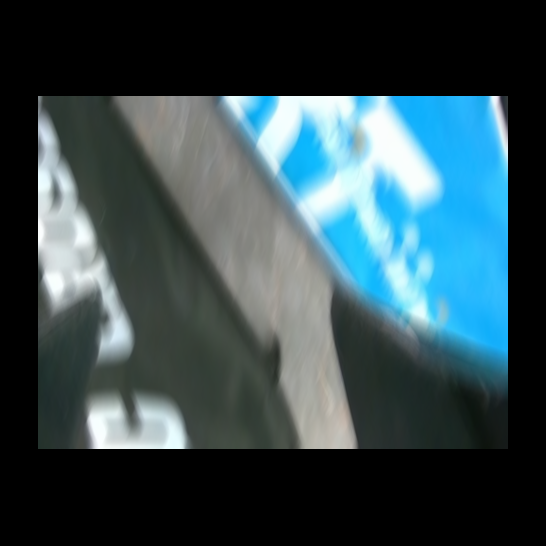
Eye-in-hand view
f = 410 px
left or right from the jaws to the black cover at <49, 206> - left
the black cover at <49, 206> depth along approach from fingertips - 16 centimeters
